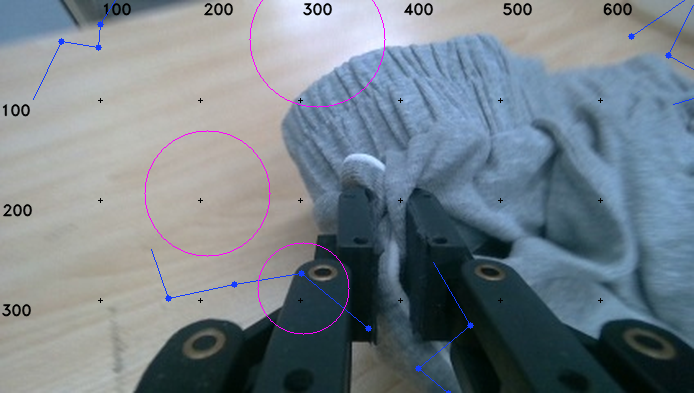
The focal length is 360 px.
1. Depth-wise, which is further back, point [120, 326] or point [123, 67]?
point [123, 67]
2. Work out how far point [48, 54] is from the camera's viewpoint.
approx. 27.2 cm
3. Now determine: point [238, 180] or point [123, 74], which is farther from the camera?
point [123, 74]
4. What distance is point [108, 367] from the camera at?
approx. 14.5 cm
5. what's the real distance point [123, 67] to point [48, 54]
approx. 6.5 cm
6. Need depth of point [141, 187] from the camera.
approx. 19.9 cm
